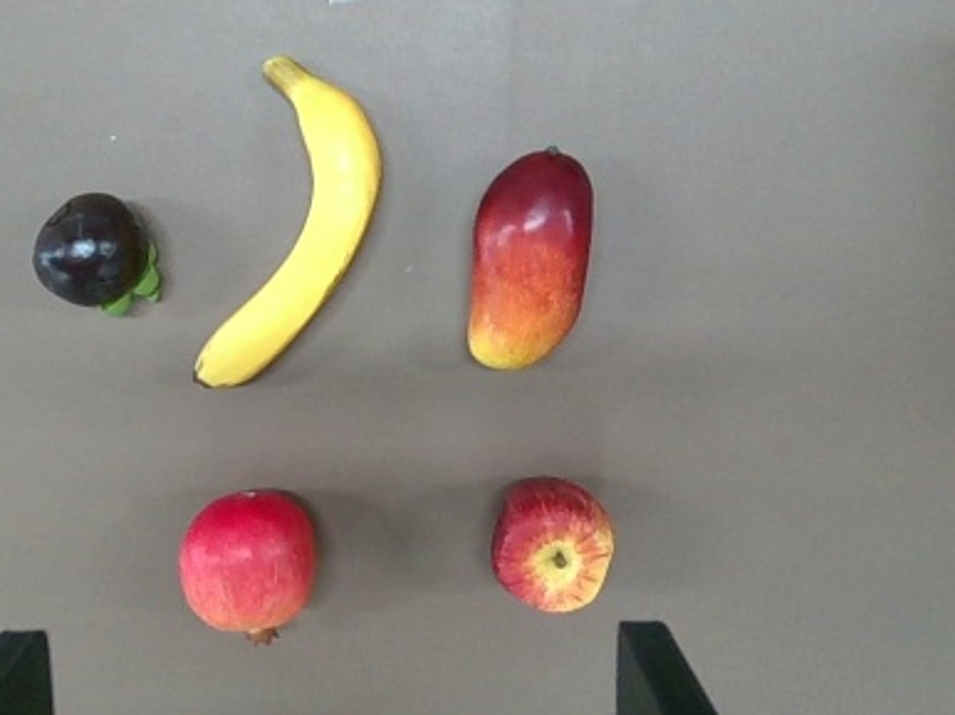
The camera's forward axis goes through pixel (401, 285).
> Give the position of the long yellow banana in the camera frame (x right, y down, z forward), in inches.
(-1.3, -3.0, 20.3)
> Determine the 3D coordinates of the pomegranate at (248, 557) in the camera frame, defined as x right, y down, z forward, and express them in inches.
(-3.3, 5.8, 20.4)
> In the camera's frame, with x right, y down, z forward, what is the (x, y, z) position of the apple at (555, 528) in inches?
(3.3, 5.2, 20.4)
